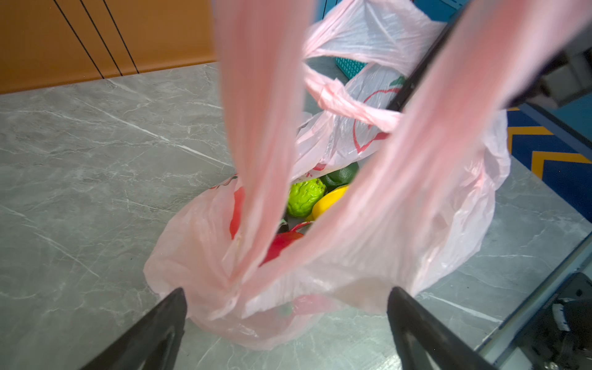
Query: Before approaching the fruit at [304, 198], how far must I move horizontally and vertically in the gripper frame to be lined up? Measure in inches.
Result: right by 1.1, down by 3.1
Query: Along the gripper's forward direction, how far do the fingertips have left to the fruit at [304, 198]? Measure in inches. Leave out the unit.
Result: 8.4
